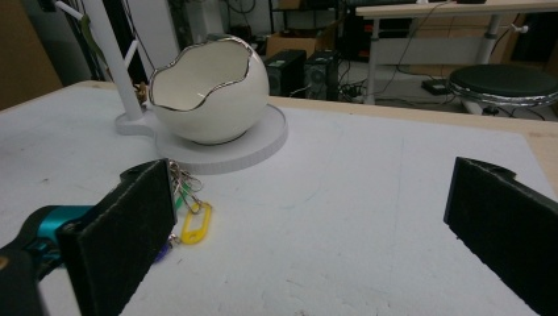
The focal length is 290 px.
When sorting by increasing size, is it an error if the white bowl located at (204, 113) comes later than the yellow tag located at (191, 236)?
1) no
2) yes
1
If both were moved onto an empty tray, which would take up less of its surface, the yellow tag located at (191, 236) or the white bowl located at (204, 113)?
1) the yellow tag
2) the white bowl
1
